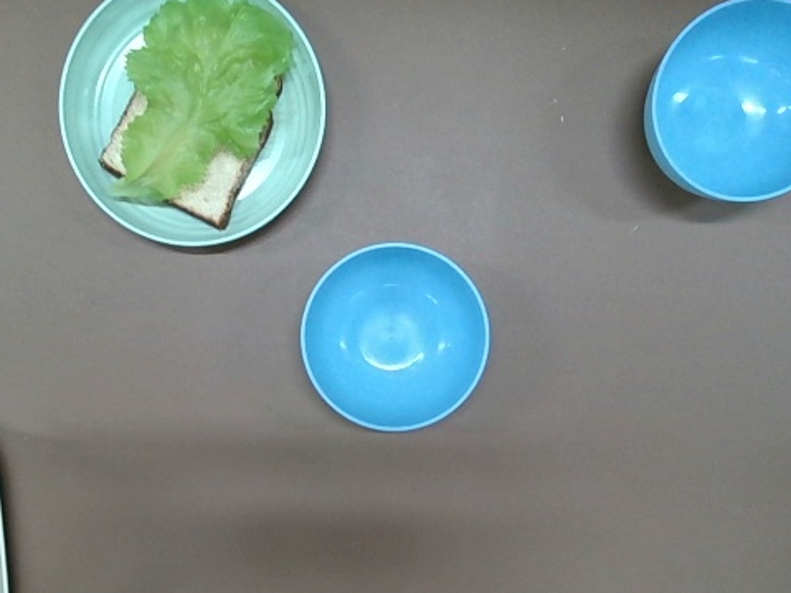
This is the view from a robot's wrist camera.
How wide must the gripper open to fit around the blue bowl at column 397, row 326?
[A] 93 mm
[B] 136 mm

[B]

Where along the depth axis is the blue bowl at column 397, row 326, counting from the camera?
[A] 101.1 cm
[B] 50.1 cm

[B]

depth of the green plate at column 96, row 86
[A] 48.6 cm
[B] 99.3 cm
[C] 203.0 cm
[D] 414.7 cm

[A]

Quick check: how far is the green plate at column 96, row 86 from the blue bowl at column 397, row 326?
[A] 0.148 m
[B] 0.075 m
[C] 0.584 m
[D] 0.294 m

[D]

